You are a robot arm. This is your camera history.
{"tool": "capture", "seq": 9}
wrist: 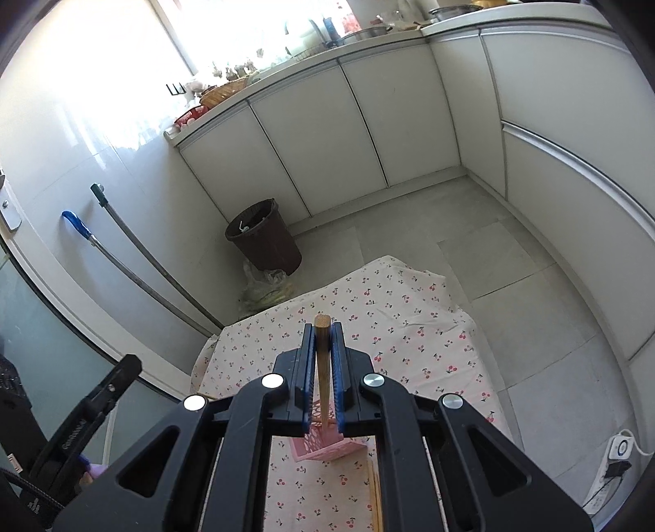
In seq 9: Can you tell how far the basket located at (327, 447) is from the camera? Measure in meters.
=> 0.245 metres.
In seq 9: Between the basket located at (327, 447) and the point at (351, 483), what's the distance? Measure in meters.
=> 0.111 metres.
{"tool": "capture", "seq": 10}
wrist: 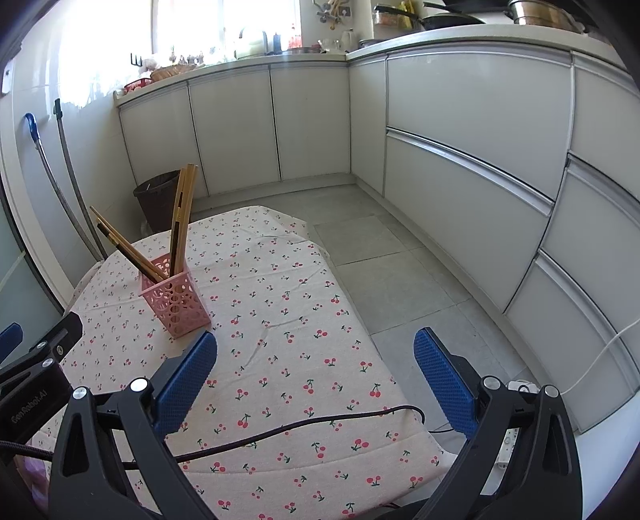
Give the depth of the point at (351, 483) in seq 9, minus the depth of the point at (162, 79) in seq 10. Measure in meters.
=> -0.527 metres.
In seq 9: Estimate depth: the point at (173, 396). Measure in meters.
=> 0.476 metres.
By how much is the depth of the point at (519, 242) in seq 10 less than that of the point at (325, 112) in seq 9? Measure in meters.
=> 0.461 metres.
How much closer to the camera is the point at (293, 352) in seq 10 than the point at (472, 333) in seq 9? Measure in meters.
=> 0.095 metres.
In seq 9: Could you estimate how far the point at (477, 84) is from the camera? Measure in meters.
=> 0.546 metres.
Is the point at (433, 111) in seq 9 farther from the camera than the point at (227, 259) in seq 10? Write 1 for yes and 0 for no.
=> 1
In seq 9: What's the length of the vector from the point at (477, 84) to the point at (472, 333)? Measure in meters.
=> 0.790 metres.
